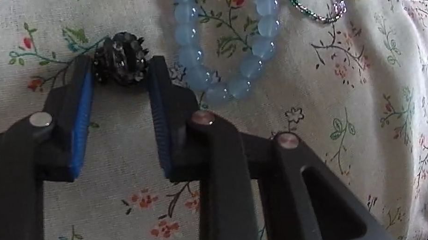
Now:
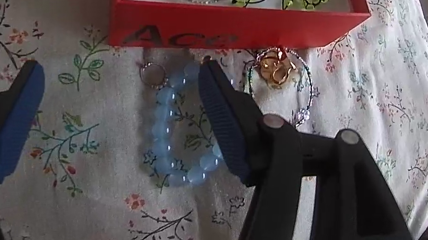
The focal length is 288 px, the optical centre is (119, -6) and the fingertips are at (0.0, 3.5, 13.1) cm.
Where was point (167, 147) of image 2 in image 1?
[197, 56]
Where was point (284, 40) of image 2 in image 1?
out of view
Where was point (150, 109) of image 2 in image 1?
[168, 15]
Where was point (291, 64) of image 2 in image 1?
out of view
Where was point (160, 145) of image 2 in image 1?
[188, 53]
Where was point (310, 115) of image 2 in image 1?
[346, 10]
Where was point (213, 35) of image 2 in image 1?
out of view
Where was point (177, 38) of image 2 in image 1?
out of view
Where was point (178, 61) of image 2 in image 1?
out of view
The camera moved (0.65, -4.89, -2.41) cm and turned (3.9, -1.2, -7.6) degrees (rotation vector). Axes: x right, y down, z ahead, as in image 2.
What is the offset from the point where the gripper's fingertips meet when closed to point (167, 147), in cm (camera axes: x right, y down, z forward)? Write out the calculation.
In image 1: (197, 56)
Lens distortion: too large to triangulate
Estimated depth: about 15.1 cm
Right of the camera: about 2.9 cm
Down from the camera: about 9.1 cm
From the fingertips = (right, down, depth) - fingertips = (2.9, 9.1, 15.1) - (0.0, 3.5, 13.1) = (2.9, 5.6, 2.0) cm
Between the fingers? no
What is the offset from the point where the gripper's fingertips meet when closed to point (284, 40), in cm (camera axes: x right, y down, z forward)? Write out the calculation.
In image 1: out of view, so can't triangulate
Estimated depth: about 17.1 cm
Right of the camera: about 11.3 cm
Down from the camera: about 3.2 cm
From the fingertips = (right, down, depth) - fingertips = (11.3, 3.2, 17.1) - (0.0, 3.5, 13.1) = (11.3, -0.3, 4.0) cm
Between the fingers? no
